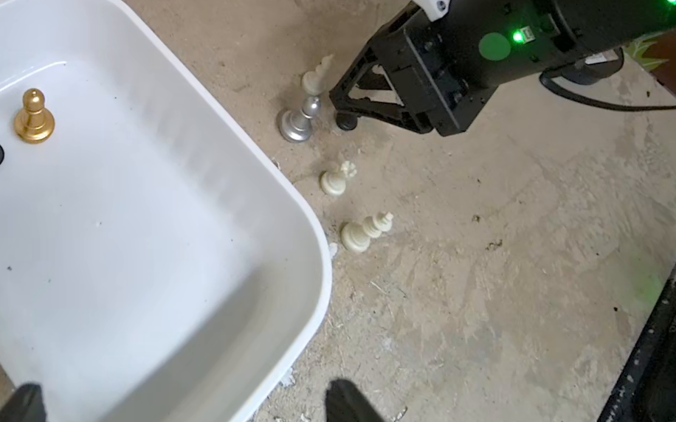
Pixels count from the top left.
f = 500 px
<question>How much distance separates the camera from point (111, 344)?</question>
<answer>10.5 in</answer>
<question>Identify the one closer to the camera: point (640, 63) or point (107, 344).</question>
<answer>point (107, 344)</answer>
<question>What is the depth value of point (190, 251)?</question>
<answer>12.1 in</answer>
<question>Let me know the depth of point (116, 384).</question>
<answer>10.4 in</answer>
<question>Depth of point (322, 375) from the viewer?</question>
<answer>12.9 in</answer>
